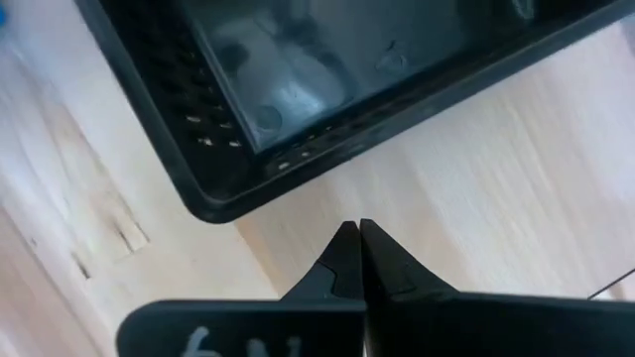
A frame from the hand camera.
(1) Distance of point x=115, y=179 from the lens? Reply in plain English.
Solution: The estimated depth of point x=115, y=179 from the camera is 170 mm.
(2) Is point x=546, y=278 nearer than 80 mm to the camera or not? Yes or no?
Solution: no
(3) Along the viewing direction, how far away is point x=514, y=279? Reply in plain English.
Solution: The distance between the lens and point x=514, y=279 is 183 mm.
(4) Please give distance of point x=190, y=227 from point x=498, y=273. Reply in plain English.
Solution: Measured point to point, point x=190, y=227 and point x=498, y=273 are 175 mm apart.
(5) dist point x=514, y=279 to point x=44, y=31? Reply in plain English.
Solution: Straight-line distance, point x=514, y=279 to point x=44, y=31: 289 mm.
